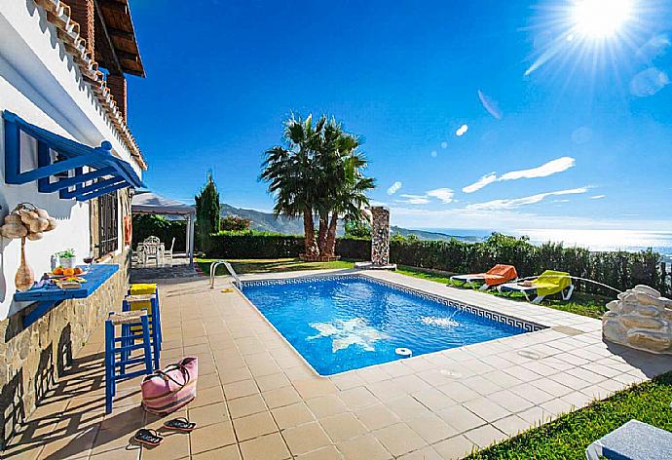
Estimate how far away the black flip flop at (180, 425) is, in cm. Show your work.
Endpoints: (164, 423), (196, 426)
Physical size ≈ 30.7 cm
Size in the image = √((196 - 164)² + (426 - 423)²) = 32 px
Focal length ≈ 330 px
Distance from the camera = focal length × physical size / size in the image = 330 × 30.7 / 32 = 316.6 cm
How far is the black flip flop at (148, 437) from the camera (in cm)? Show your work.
Endpoints: (135, 432), (162, 441)
Physical size ≈ 25.5 cm
Size in the image = √((162 - 135)² + (441 - 432)²) = 28 px
Distance from the camera = focal length × physical size / size in the image = 330 × 25.5 / 28 = 300.5 cm
